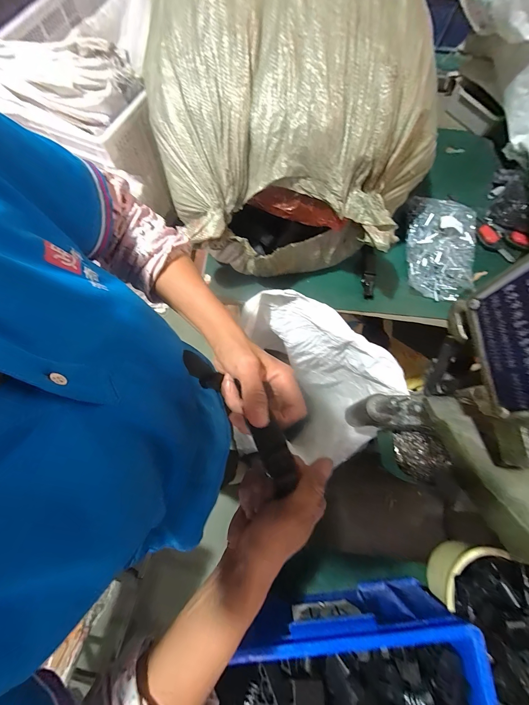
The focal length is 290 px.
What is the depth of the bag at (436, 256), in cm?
60.4
